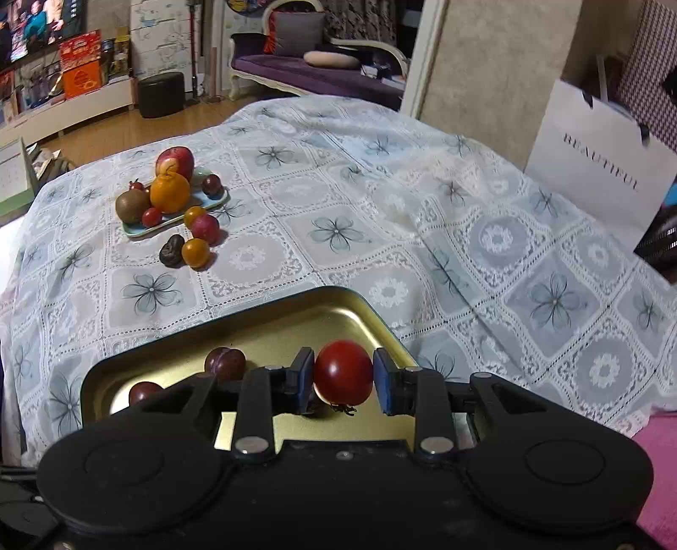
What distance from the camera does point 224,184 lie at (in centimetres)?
52.2

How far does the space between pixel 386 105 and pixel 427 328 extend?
3.887 ft

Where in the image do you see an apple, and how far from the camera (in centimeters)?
(175, 163), 45.2 centimeters

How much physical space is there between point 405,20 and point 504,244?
220.0cm

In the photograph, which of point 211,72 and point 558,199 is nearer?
point 558,199

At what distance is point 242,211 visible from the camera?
0.46 meters

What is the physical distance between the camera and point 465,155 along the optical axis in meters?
0.57

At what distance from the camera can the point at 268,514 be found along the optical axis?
0.126ft

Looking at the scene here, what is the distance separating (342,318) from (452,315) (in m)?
0.16

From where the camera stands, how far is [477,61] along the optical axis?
0.58 metres

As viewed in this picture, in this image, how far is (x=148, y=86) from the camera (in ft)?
5.37

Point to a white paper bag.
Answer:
[600, 169]

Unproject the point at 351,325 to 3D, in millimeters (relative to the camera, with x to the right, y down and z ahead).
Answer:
(5, 52, 333)

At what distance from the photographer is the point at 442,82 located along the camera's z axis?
2.238 feet

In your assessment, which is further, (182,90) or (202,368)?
(182,90)

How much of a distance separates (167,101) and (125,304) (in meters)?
2.27

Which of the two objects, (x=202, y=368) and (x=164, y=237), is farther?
(x=164, y=237)

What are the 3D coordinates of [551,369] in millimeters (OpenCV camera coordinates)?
(265, 119, 334)

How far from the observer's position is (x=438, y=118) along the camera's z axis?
745 mm
